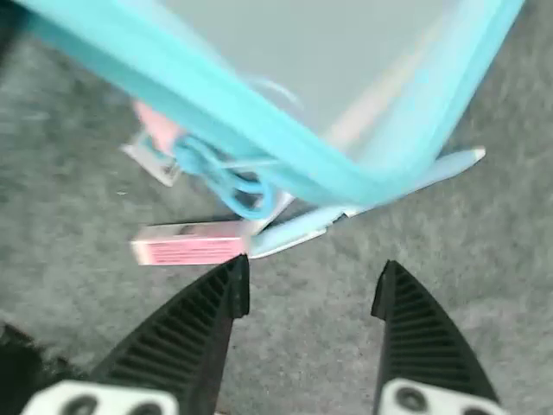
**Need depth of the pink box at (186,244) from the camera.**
21 centimeters

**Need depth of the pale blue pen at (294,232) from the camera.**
21 centimeters

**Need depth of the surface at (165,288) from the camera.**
23 centimeters

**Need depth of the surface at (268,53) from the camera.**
18 centimeters

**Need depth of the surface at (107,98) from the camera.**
19 centimeters

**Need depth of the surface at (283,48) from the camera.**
18 centimeters

